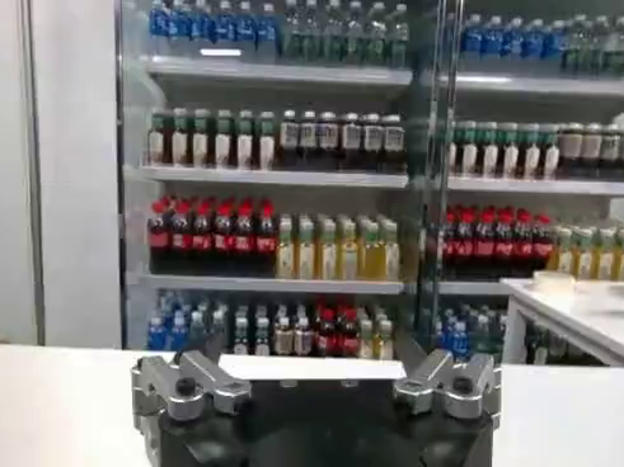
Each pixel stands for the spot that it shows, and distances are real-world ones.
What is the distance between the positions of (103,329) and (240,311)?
0.943 metres

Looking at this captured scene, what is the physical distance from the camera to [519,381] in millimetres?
643

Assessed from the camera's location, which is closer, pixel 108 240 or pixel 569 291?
pixel 569 291

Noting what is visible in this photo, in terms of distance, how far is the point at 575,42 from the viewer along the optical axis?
1.514m

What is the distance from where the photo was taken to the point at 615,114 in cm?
184.1

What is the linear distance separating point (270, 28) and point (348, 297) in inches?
39.41

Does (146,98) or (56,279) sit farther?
(56,279)

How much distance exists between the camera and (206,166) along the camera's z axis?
1.397 metres

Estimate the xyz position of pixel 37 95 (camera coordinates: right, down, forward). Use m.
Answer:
(-1.256, -0.631, 1.838)

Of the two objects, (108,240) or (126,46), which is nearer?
(126,46)

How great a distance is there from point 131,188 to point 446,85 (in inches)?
40.86

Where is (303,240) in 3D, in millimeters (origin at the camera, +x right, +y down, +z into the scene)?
(-33, 24, 1432)

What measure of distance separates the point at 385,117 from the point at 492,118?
0.507 m

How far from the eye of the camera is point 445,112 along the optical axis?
4.309ft

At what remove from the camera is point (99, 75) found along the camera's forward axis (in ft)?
6.077

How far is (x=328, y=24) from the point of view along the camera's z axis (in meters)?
1.401

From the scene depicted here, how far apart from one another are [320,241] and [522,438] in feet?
3.272

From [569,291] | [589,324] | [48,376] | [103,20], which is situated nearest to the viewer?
[48,376]

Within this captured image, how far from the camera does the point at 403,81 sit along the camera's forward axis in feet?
4.719

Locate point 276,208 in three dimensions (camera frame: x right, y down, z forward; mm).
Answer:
(-146, -100, 1696)

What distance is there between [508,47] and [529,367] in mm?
1212

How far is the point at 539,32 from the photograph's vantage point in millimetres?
1493

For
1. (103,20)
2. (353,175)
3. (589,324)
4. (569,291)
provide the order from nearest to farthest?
(589,324) < (569,291) < (353,175) < (103,20)
